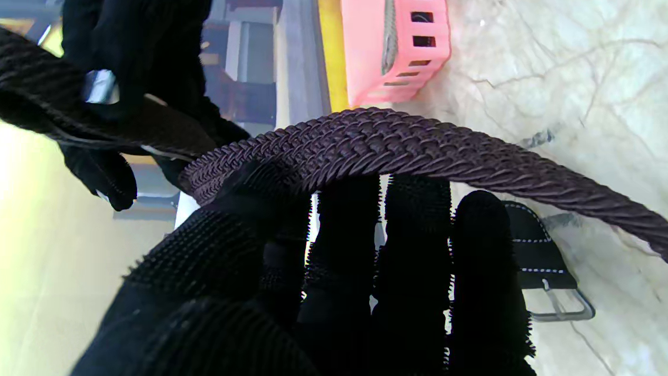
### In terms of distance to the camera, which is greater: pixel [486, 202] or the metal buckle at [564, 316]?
The metal buckle at [564, 316]

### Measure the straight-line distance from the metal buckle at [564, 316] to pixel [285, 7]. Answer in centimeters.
87.1 cm

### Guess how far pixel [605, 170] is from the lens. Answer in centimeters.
16.9 cm

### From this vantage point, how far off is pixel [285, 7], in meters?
0.820 m

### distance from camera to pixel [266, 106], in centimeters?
63.2 cm

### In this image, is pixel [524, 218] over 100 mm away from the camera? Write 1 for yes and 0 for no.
1

